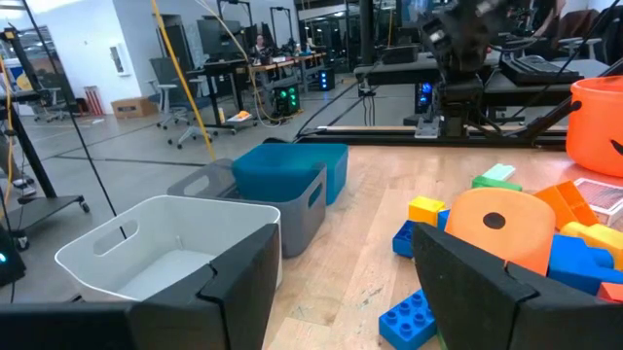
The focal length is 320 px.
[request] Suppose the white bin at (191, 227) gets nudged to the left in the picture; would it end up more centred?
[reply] no
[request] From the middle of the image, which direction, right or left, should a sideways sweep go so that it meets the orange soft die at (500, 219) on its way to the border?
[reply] right
